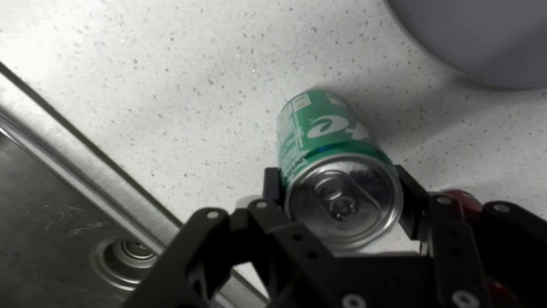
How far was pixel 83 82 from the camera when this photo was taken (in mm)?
222

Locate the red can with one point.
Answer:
[466,202]

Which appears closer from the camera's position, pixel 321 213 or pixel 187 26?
pixel 321 213

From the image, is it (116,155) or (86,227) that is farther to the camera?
(86,227)

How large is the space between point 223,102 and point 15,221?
1.351ft

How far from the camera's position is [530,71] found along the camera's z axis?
0.699ft

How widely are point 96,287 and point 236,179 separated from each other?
1.344ft

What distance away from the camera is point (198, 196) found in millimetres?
269

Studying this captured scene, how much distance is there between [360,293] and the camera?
71 millimetres

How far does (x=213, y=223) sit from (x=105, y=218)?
405mm

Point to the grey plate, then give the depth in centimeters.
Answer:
(483, 40), 20.6 centimeters

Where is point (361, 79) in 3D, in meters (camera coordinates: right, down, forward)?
(0.061, -0.051, 0.225)

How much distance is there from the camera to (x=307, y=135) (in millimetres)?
159

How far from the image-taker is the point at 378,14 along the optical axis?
8.07 inches

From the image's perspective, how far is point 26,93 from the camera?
0.224 m

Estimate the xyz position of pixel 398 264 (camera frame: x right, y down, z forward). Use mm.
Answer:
(35, 33, 90)

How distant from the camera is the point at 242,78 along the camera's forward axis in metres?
0.223

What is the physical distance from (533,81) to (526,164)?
8.1cm

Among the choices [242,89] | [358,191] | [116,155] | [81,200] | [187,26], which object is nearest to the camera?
[358,191]
